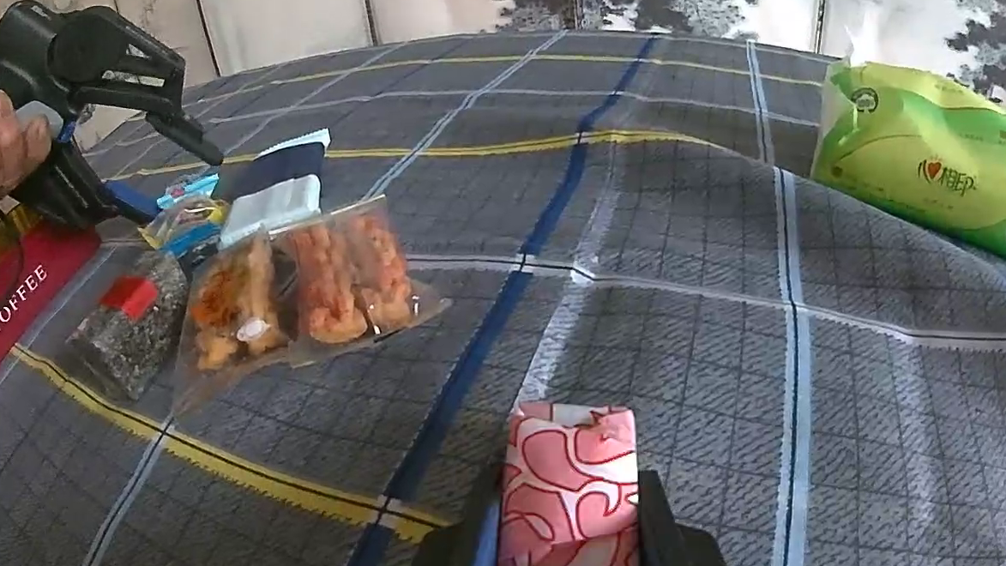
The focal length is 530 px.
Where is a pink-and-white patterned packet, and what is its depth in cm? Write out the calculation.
Position in the image: (570, 508)
Edge pixels: (501, 507), (637, 513)
Size in the image = sqrt((637 - 501)^2 + (513 - 507)^2) = 136 px
Physical size: about 2.8 cm
Depth = focal length * physical size / size in the image = 530 * 2.8 / 136 = 10.9 cm
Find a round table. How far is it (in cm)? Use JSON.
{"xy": [875, 396], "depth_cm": 14.8}
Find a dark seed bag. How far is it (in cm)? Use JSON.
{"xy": [129, 322], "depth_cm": 15.7}
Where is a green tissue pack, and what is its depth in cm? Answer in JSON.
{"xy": [935, 169], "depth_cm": 19.4}
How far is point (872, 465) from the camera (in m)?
0.132
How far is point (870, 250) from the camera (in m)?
0.187
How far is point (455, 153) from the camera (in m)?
0.289
